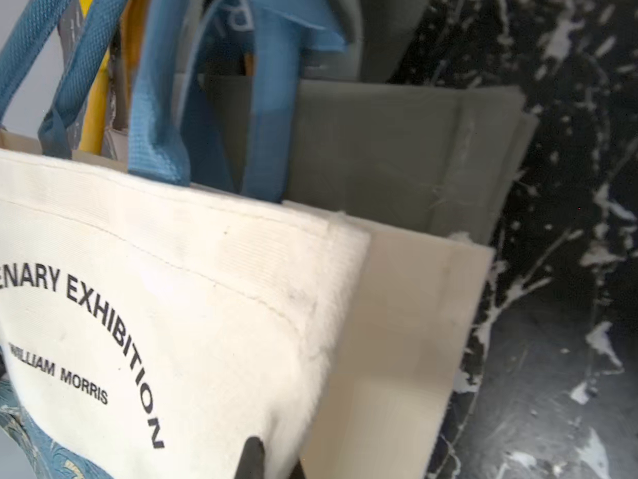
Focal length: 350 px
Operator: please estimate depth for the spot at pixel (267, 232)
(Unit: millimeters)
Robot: 94 millimeters.
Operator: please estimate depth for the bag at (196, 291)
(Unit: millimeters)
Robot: 111 millimeters.
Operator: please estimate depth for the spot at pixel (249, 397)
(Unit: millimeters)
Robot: 97 millimeters.
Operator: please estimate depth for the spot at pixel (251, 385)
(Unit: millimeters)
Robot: 97 millimeters.
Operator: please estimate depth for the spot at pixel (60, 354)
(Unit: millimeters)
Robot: 179 millimeters.
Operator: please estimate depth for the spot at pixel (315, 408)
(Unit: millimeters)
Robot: 82 millimeters.
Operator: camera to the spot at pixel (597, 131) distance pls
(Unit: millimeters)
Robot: 108 millimeters.
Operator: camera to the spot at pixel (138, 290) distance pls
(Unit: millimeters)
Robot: 129 millimeters.
